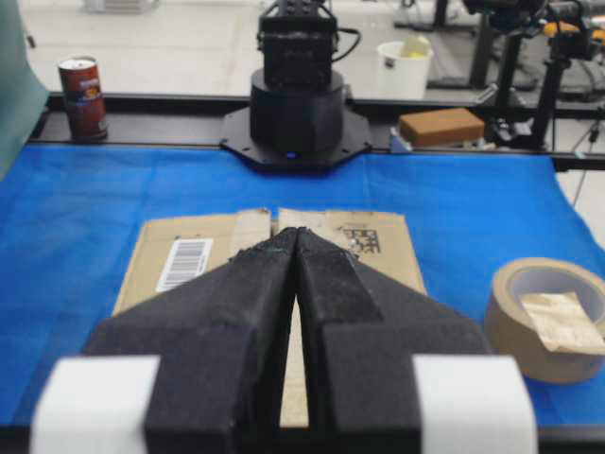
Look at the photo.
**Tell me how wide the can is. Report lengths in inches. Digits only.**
2.1

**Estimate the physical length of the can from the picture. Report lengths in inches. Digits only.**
4.8

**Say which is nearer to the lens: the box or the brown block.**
box

